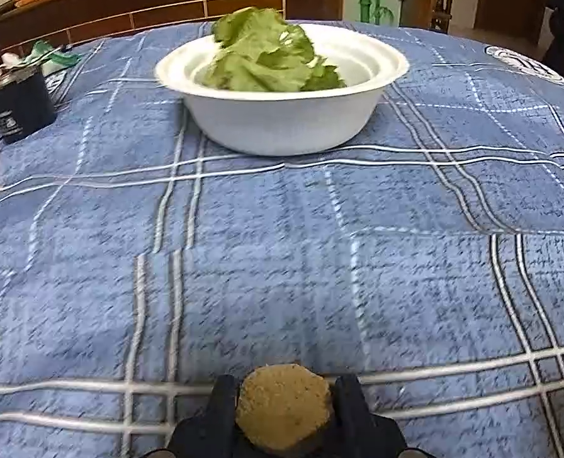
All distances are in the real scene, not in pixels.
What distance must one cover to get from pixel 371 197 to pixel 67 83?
33.9 cm

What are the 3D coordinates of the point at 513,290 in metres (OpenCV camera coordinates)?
(0.103, 0.024, 0.150)

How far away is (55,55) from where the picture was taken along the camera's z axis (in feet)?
1.224

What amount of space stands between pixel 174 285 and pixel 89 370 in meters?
0.048

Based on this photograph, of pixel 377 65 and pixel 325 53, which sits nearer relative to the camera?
pixel 377 65

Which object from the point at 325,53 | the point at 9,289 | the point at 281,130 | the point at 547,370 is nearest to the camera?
the point at 547,370

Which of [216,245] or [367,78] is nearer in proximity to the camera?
[216,245]

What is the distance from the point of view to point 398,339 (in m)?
0.135

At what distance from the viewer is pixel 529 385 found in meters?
0.117

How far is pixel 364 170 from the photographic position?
0.214m

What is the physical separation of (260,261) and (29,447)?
11.8 cm

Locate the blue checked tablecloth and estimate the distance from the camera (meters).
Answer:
[368,263], 0.159 meters

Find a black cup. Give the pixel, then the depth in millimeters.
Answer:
[22, 103], 261 millimeters

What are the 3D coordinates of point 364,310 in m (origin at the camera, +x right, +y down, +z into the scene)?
(0.032, 0.031, 0.145)

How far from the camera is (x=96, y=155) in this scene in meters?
0.231

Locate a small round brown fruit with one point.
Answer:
(284,411)

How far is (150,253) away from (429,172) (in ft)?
0.518

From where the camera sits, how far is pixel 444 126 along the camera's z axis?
257 millimetres

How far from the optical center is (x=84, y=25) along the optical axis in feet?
2.830

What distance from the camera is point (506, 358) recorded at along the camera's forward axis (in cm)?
12.6
